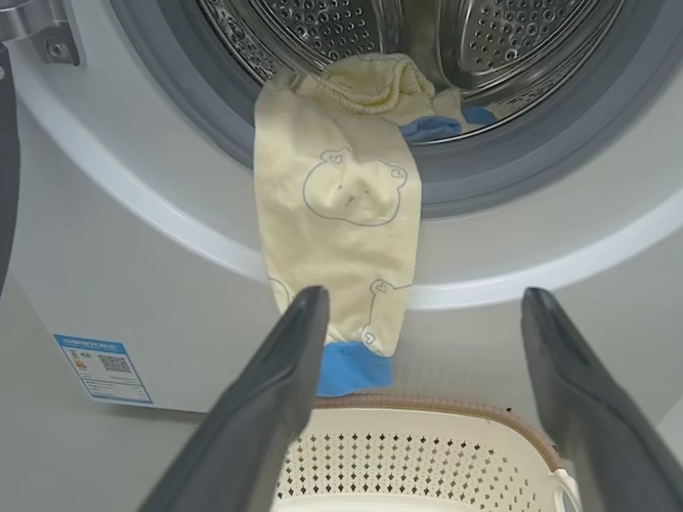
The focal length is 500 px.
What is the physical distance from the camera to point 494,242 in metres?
0.361

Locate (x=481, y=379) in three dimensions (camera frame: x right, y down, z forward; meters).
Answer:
(0.128, 0.114, 0.447)

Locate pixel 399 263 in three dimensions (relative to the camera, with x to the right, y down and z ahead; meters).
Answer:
(0.043, 0.006, 0.361)

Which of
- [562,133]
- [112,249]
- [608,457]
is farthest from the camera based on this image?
[112,249]

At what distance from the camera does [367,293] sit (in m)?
0.379

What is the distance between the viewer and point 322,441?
46.3 cm

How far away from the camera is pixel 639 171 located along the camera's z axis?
29.6 cm

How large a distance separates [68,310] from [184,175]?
0.644 ft

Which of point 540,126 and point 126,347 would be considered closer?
point 540,126

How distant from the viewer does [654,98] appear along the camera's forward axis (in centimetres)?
26.5

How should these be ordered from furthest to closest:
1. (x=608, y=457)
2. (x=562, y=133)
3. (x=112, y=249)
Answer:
(x=112, y=249), (x=562, y=133), (x=608, y=457)

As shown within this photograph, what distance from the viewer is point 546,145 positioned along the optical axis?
299mm

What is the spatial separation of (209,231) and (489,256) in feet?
0.697

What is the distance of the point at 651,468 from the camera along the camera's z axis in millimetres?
58

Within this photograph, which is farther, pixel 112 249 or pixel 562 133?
pixel 112 249

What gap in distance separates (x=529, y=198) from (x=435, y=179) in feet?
0.219

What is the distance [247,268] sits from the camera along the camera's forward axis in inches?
15.77

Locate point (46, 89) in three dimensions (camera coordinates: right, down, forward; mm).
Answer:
(-180, -103, 330)

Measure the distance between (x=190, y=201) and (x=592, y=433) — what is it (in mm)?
350

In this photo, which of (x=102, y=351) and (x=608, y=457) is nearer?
(x=608, y=457)

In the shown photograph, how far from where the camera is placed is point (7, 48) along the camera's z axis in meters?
0.306

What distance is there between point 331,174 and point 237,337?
0.192 meters

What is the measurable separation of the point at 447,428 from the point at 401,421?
4.1cm
